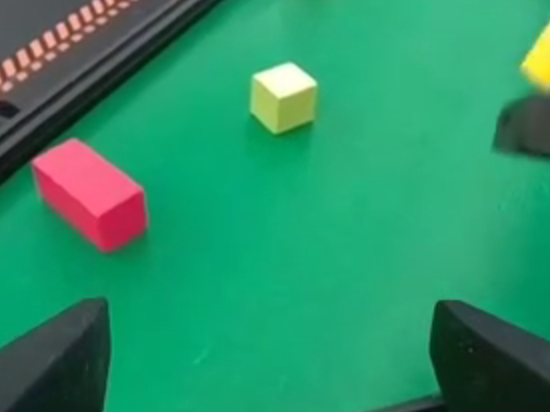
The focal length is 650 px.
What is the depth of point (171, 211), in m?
0.372
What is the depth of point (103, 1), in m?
2.261
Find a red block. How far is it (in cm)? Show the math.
Position in the image: (91, 191)
Endpoints: (43, 154), (139, 233)
Apparent size = sqrt((139 - 43)**2 + (233 - 154)**2) = 124 px
Actual size ~ 6.9 cm
Depth = focal length * actual size / apparent size = 650 * 6.9 / 124 = 36.2 cm
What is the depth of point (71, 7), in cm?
223.2
